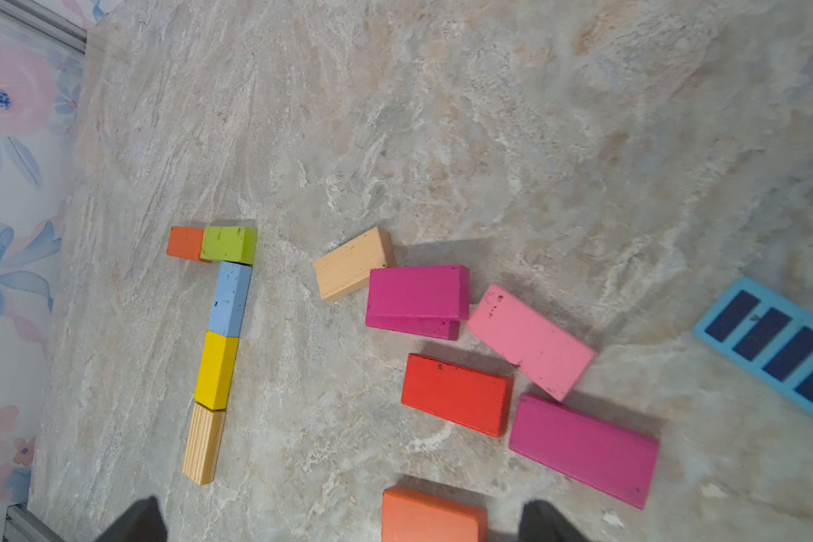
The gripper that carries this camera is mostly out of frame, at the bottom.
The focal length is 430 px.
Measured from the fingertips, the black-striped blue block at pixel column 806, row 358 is 19.3 centimetres away.
